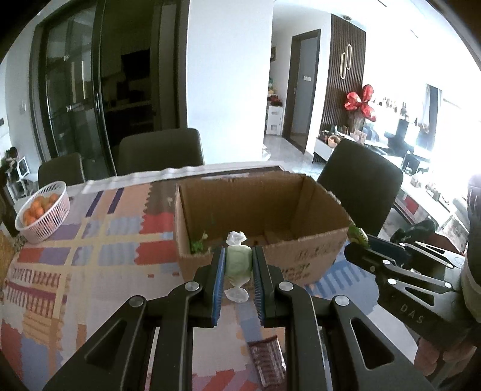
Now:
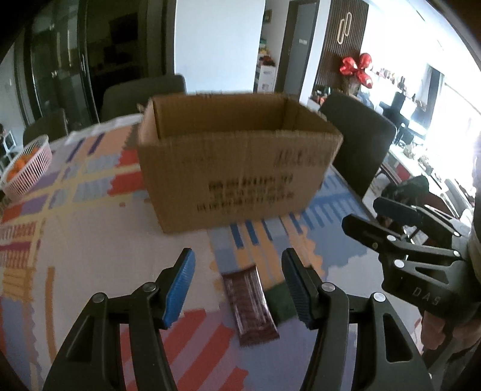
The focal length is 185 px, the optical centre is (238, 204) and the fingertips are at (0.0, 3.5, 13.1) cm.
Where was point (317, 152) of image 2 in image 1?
[332, 244]
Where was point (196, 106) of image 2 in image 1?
[220, 191]
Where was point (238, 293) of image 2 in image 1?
[262, 357]
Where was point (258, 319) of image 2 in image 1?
[278, 376]
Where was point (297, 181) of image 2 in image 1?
[313, 265]
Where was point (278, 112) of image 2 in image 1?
[294, 188]
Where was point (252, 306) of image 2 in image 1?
[274, 367]
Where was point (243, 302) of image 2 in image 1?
[266, 364]
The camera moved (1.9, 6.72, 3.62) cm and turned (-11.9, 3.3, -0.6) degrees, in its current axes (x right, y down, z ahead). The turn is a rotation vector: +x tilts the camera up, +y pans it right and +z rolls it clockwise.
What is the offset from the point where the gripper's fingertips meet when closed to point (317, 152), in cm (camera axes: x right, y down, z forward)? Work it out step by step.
Match in image 1: (332, 244)
Lens distortion: too large to triangulate
Depth by eye ≈ 19.7 cm
Right of the camera ≈ 9.3 cm
Down from the camera ≈ -6.1 cm
From the fingertips = (right, down, depth) - fingertips = (9.3, -6.1, 19.7) - (0.0, 3.5, 13.1) = (9.3, -9.6, 6.6) cm
Is that point where the fingertips would close? no
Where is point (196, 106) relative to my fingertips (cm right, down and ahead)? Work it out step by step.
Match in image 1: (220, 191)
Lens distortion: too large to triangulate
Depth by eye ≈ 25.3 cm
Right of the camera ≈ -6.5 cm
Down from the camera ≈ -15.2 cm
From the fingertips = (right, down, depth) - fingertips = (-6.5, -15.2, 25.3) - (0.0, 3.5, 13.1) = (-6.5, -18.7, 12.2) cm
Is that point where the fingertips would close? no
